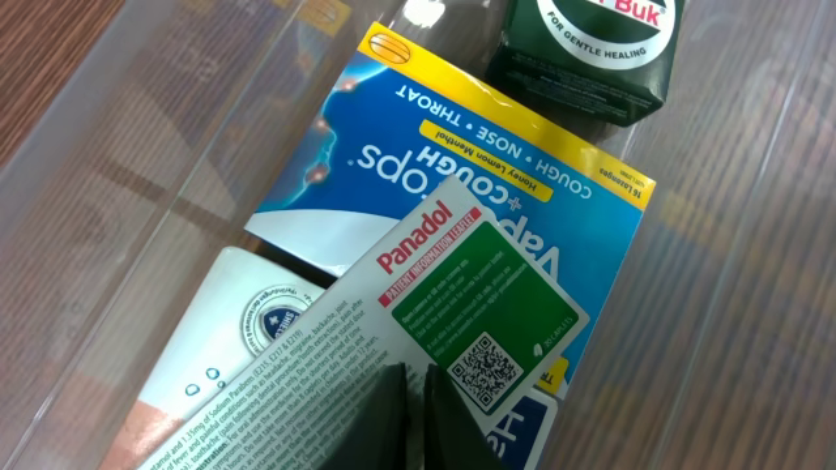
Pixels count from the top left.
How far would the fingers have to move in a straight line to touch the dark green box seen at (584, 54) in centimetres?
Approximately 12.4 cm
